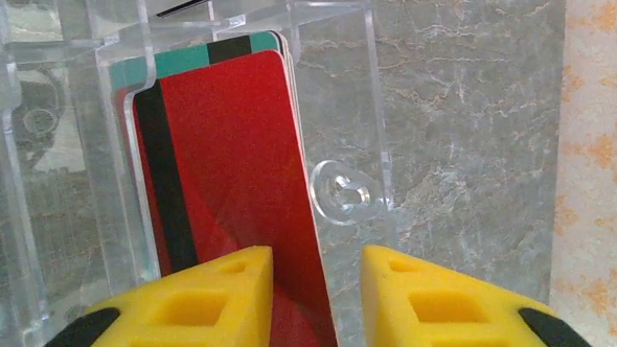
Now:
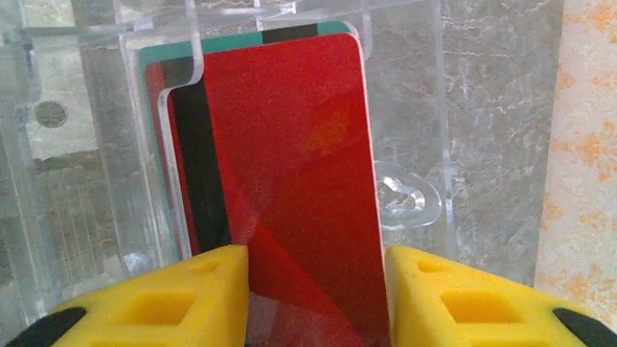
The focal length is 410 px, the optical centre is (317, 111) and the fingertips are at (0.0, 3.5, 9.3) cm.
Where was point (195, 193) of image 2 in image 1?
[160, 198]
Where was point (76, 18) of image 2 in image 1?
[61, 34]
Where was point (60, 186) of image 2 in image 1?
[46, 191]
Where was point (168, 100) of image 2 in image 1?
[133, 109]
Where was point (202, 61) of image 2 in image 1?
[154, 71]
